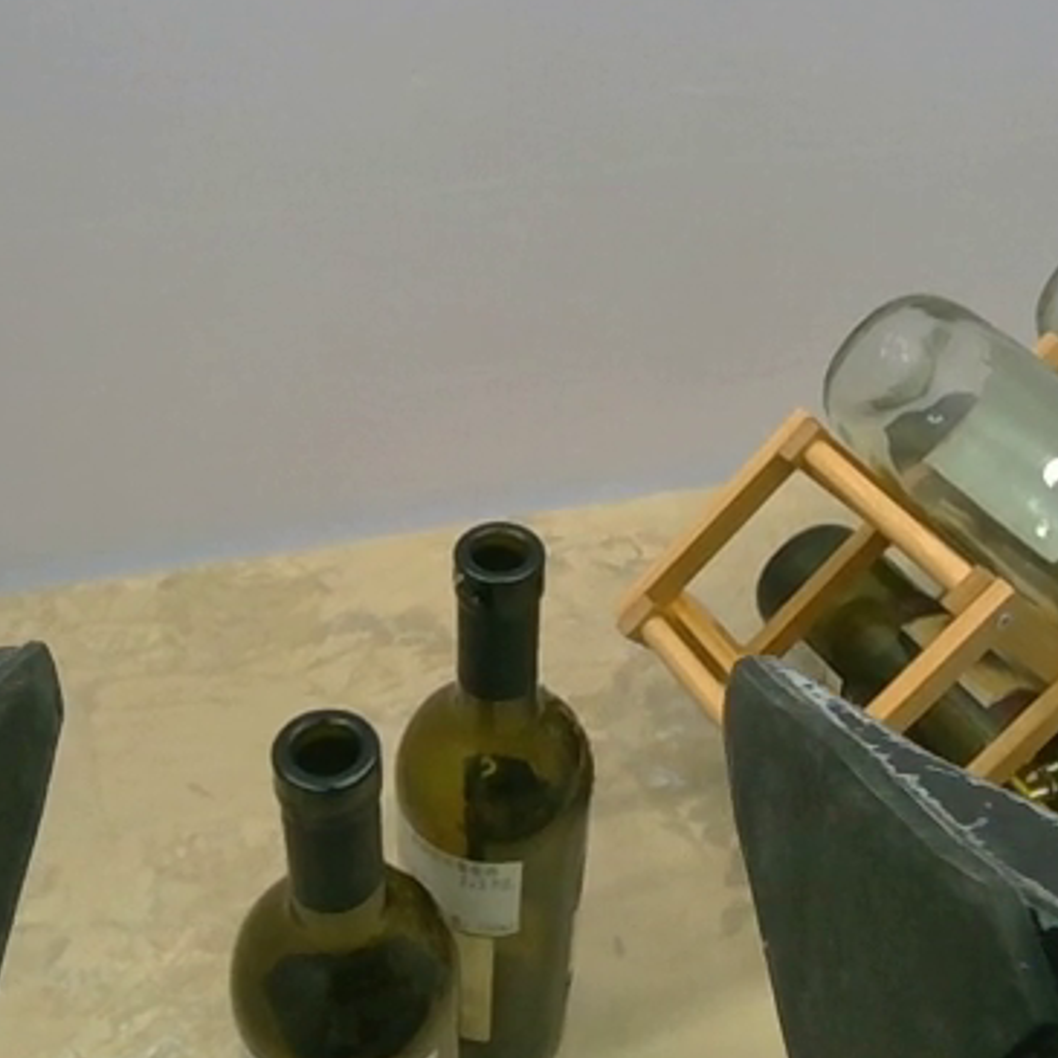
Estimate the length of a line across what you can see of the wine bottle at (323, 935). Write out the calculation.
Actual size ≈ 6.6 cm
Endpoints: (237, 937), (449, 933)
Size in pixels = √((449 − 237)² + (937 − 933)²) = 212 px
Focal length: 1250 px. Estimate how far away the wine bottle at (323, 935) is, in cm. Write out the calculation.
Distance from the camera = focal length × actual size ÷ size in pixels = 1250 × 6.6 ÷ 212 = 38.9 cm
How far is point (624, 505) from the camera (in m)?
0.88
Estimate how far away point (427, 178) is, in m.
0.73
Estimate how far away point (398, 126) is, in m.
0.70
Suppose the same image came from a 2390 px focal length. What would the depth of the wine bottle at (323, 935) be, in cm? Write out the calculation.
Distance from the camera = focal length × actual size ÷ size in pixels = 2390 × 6.6 ÷ 212 = 74.4 cm
